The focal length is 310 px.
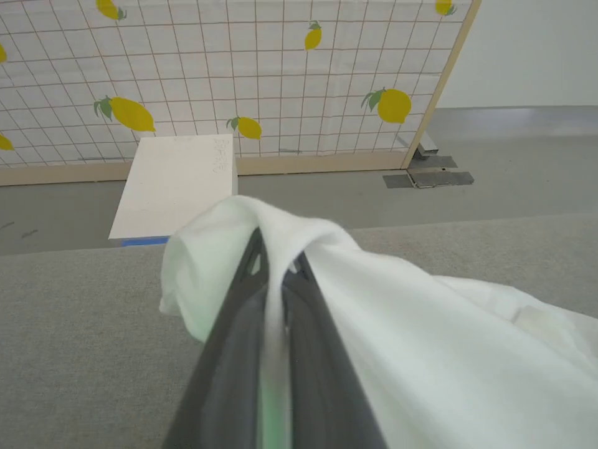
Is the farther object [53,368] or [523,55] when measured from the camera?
[523,55]

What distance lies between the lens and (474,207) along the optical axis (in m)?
0.829

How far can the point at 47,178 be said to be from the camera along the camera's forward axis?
71.8cm

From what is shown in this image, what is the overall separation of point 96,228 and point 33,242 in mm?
147

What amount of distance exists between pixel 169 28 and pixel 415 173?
0.697 meters

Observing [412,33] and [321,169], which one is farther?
[321,169]

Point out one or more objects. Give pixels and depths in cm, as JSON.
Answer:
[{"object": "white box", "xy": [176, 184], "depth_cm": 59.6}]

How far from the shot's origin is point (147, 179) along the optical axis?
1.966 feet

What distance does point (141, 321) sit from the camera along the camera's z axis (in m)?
0.218

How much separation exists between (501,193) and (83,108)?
104.4 cm

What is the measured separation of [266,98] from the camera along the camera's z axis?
2.107 ft

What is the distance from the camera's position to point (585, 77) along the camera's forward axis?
37.19 inches

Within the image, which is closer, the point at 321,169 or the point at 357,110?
the point at 357,110

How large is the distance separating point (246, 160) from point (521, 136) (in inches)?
34.20

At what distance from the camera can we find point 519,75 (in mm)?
907

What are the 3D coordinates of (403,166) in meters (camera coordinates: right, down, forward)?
(0.284, -0.161, 0.877)

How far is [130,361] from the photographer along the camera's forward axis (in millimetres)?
199

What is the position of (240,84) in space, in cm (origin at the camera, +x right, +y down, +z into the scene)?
(-12.1, -28.8, 60.7)
